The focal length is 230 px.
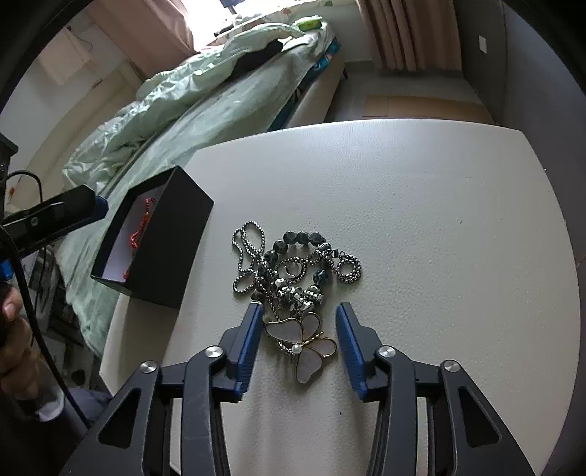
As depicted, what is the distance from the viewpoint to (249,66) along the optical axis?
505mm

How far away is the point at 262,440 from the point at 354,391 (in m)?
0.064

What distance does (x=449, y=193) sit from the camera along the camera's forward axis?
0.126 m

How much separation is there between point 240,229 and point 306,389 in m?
0.130

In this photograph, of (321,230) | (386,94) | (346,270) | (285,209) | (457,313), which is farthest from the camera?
(386,94)

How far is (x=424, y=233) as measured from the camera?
12.3 centimetres

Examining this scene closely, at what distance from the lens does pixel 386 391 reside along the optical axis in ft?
0.209

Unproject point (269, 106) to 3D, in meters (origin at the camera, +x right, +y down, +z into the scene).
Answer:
(-0.065, -0.348, 0.456)

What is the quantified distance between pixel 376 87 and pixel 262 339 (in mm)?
1401

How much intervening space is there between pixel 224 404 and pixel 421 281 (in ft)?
0.470

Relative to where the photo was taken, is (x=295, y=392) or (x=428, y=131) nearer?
(x=295, y=392)

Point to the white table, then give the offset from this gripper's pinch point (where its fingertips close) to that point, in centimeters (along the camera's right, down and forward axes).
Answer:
(440, 220), offset (9.0, -5.7, -0.8)

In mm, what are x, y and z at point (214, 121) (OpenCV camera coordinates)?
(-160, -258, 370)

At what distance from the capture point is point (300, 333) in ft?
0.383

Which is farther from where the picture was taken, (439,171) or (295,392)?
(439,171)

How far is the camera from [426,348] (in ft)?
0.309

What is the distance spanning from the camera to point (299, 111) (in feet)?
1.981

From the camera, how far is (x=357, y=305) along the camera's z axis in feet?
0.396

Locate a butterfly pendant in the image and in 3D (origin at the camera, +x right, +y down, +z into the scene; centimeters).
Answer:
(306,344), at (0.6, 5.0, 11.6)
